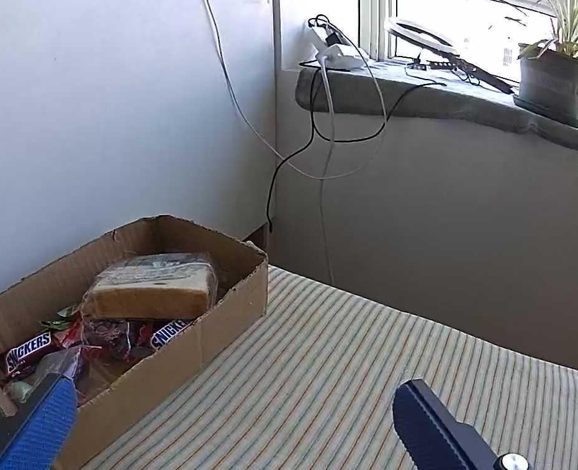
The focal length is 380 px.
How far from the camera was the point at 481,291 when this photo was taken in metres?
0.642

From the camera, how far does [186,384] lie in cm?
28.8

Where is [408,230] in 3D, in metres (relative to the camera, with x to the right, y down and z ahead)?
(0.217, -0.010, 0.672)

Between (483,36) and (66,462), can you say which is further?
(483,36)

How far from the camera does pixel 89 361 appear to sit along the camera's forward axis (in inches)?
10.47

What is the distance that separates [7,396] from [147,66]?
405 millimetres

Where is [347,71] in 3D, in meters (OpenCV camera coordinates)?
(0.116, -0.305, 0.667)

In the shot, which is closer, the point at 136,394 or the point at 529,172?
the point at 136,394

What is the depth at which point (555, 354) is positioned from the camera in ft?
1.972

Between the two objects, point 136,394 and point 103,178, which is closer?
point 136,394

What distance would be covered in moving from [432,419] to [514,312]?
26.46 inches

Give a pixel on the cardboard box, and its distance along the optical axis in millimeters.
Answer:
[168,369], 255 millimeters

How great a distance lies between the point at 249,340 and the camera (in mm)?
338

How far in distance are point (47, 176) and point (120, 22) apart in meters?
0.202

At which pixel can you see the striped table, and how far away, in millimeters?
[324, 439], 251 millimeters

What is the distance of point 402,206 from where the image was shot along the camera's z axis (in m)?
0.663

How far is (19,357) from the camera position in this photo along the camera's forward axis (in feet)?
0.841

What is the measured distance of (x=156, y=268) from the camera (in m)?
0.336

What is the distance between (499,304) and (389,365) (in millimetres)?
440
